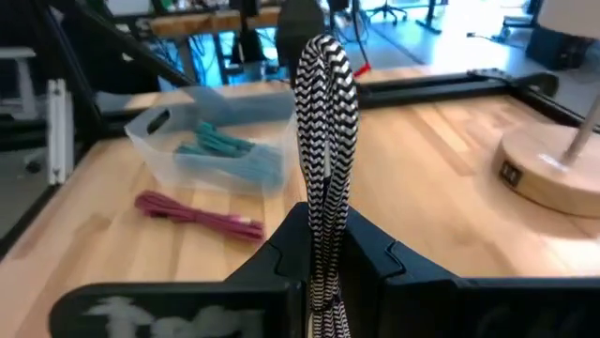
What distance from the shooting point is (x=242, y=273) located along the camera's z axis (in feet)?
0.198

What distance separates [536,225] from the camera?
30.5cm

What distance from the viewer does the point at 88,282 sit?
28.5 centimetres

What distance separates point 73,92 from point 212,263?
0.360m

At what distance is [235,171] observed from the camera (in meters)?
0.354

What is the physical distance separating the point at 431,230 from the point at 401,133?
191mm

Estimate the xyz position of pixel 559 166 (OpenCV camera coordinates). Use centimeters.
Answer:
(28.1, 0.0, 32.5)

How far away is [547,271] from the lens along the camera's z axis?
26.4 centimetres

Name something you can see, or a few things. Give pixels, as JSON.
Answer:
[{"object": "cable", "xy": [328, 104]}]

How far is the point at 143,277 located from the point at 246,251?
0.098 m

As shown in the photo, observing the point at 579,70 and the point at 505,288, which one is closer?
the point at 505,288

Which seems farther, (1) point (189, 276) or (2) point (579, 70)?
(2) point (579, 70)

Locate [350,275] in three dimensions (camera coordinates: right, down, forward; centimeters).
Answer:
(1.4, 2.9, 8.1)

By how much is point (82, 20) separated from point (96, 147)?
187 millimetres

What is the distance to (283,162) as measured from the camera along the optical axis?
1.187 ft

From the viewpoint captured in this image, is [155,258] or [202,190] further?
[202,190]

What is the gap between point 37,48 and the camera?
41.0cm

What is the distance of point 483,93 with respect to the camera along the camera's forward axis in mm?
539
